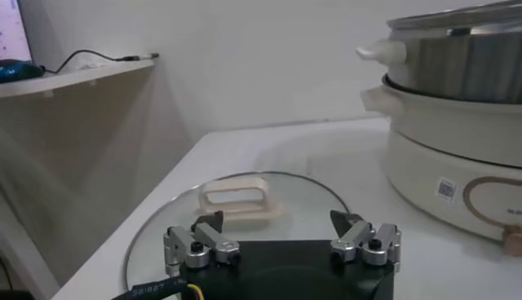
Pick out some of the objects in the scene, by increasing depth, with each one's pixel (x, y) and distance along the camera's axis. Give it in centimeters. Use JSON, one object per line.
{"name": "glass pot lid", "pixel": [502, 11], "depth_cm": 20.2}
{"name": "stainless steel steamer pot", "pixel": [475, 53], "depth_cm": 22.4}
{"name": "white electric cooker", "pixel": [459, 162], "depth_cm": 26.6}
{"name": "glass pot lid", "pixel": [291, 206], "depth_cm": 37.7}
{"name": "white wall shelf", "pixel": [46, 85], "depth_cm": 42.1}

